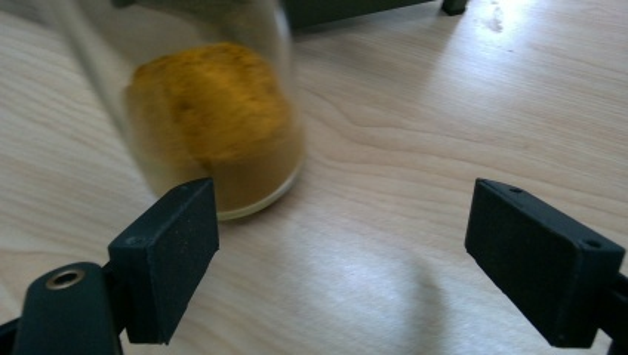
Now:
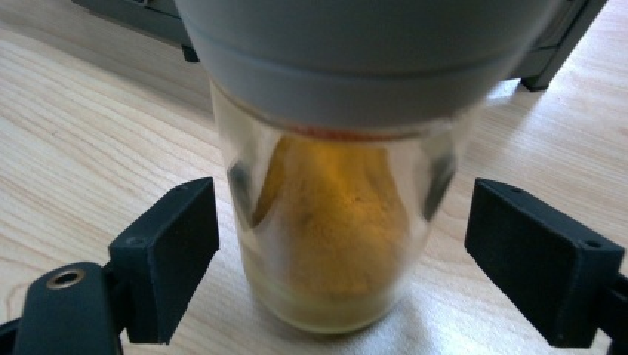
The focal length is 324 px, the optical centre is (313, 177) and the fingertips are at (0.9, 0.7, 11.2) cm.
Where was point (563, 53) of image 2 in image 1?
out of view
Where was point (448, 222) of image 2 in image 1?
[350, 128]
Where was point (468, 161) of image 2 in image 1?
[382, 79]
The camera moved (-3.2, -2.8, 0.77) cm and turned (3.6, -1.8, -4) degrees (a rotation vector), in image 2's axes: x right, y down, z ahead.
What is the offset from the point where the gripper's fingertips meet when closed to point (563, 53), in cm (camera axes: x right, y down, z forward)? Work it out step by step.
Same point in image 1: out of view, so can't triangulate
Estimated depth ≈ 16.4 cm
Right of the camera ≈ 12.8 cm
Down from the camera ≈ -6.4 cm
From the fingertips = (right, down, depth) − fingertips = (12.8, -6.4, 16.4) − (0.9, 0.7, 11.2) = (11.9, -7.1, 5.2) cm
Between the fingers? no
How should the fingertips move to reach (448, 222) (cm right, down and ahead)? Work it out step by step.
Same point in image 1: (350, 128)
Lens distortion: small
Without the rotation = (350, 128) rotated by (-3.6, 1.8, 4) degrees = (363, 152)
Disparity in x = 363 − 448 = -85 px
Pixels from centre = 363 − 313 = 50 px
Depth = (focal length × move right − pixels from centre × move ahead) ÷ disparity = (324 × (-3.2) − 50 × 0.77) ÷ (-85) = (-1036.8 − 38.5) ÷ (-85) = -1075.3 ÷ (-85) = 12.7 cm
Right of the camera = (x − centre x) × depth ÷ focal length = (448 − 313) × 12.7 ÷ 324 = 5.3 cm
Down from the camera = (y − centre y) × depth ÷ focal length = (222 − 177) × 12.7 ÷ 324 = 1.8 cm
From the fingertips = (right, down, depth) − fingertips = (5.3, 1.8, 12.7) − (0.9, 0.7, 11.2) = (4.4, 1.1, 1.5) cm
Between the fingers? maybe
